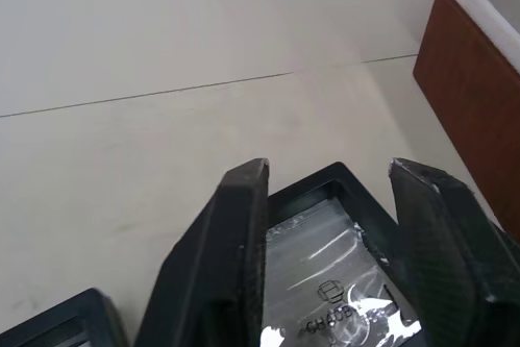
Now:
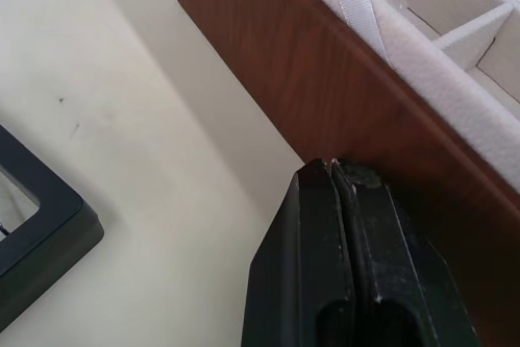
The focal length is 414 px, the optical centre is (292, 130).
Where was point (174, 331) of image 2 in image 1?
out of view
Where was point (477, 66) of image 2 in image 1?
out of view
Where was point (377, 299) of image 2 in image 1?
on the gripper
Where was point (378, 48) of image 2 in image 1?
moved
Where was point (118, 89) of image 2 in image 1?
hidden
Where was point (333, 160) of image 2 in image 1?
on the gripper
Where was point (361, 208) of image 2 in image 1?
on the gripper
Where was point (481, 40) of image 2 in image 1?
out of view
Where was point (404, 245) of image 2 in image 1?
on the gripper
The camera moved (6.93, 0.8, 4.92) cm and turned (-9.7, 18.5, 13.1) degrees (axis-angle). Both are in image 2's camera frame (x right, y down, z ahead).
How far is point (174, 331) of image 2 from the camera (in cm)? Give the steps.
Match in image 1: out of view, so can't triangulate
Estimated depth ~ 9.3 cm
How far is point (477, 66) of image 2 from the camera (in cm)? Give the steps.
Match in image 1: out of view, so can't triangulate
Estimated depth ~ 14.5 cm
